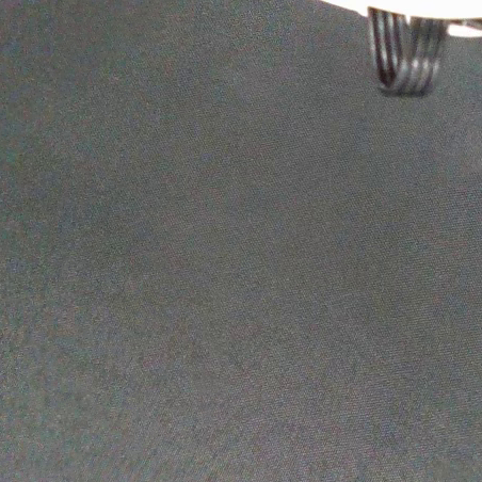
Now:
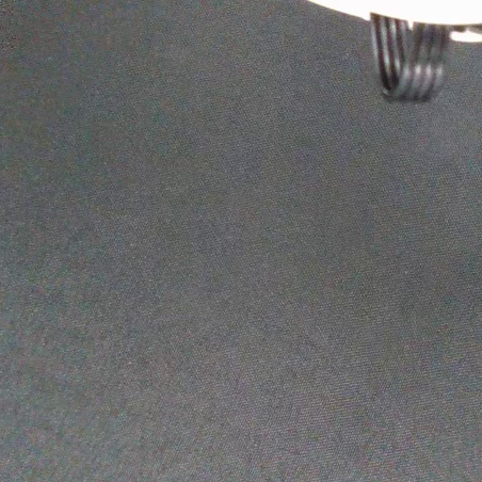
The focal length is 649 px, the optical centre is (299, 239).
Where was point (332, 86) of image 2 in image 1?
[372, 106]
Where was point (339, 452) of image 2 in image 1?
[377, 444]
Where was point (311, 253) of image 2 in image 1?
[352, 257]
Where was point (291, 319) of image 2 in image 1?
[333, 318]
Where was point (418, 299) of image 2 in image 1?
[451, 301]
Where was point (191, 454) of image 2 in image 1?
[239, 443]
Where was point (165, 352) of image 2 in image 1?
[217, 347]
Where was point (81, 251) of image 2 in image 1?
[142, 253]
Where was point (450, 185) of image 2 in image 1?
[481, 196]
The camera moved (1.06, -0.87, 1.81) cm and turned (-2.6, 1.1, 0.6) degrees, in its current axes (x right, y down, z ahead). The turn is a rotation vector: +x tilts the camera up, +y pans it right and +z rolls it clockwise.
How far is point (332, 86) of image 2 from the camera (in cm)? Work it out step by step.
In image 1: (372, 106)
Lens distortion: small
Without the rotation = (372, 106) rotated by (2.6, -1.1, -0.6) degrees = (359, 75)
Parallax in x = 359 - 332 = 27 px
Pixels from centre = 359 - 299 = 60 px
Depth = (focal length * move right - pixels from centre * move ahead) / parallax = (649 * 1.06 - 60 * 1.81) / 27 = (687.94 - 108.6) / 27 = 579.34 / 27 = 21.5 cm
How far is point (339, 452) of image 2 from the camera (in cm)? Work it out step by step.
In image 1: (377, 444)
Lens distortion: small
Without the rotation = (377, 444) rotated by (2.6, -1.1, -0.6) degrees = (365, 411)
Parallax in y = 411 - 452 = -41 px
Pixels from centre = 411 - 239 = 172 px
Depth = (focal length * move down - pixels from centre * move ahead) / parallax = (649 * (-0.87) - 172 * 1.81) / (-41) = (-564.63 - 311.32) / (-41) = -875.95 / (-41) = 21.4 cm
